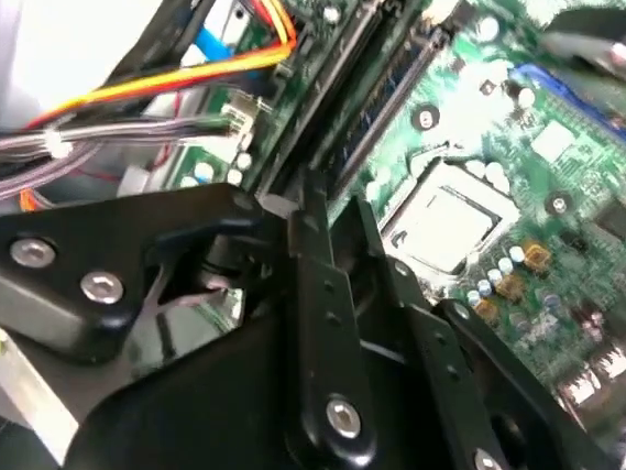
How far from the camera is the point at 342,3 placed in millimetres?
159

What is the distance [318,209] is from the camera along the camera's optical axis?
0.447 ft

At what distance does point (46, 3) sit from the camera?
17.7 centimetres

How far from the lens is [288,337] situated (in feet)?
0.270

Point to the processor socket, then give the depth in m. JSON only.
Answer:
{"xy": [447, 219], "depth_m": 0.198}

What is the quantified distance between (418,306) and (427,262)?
0.324ft

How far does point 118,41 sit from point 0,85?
63mm

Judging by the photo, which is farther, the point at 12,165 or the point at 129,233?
the point at 12,165

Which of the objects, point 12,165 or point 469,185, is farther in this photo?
point 469,185

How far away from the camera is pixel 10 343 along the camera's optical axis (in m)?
0.068

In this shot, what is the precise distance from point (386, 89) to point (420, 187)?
0.046 m

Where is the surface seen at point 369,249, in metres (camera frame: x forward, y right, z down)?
(0.132, 0.017, 0.004)

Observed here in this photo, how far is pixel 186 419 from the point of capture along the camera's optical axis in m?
0.060

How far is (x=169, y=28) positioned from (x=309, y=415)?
10.6cm

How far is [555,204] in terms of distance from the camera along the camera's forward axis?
0.200m

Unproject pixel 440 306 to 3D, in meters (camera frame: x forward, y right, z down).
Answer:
(0.123, 0.036, 0.020)

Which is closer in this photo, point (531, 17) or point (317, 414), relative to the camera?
point (317, 414)

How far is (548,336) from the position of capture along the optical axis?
23.8 centimetres
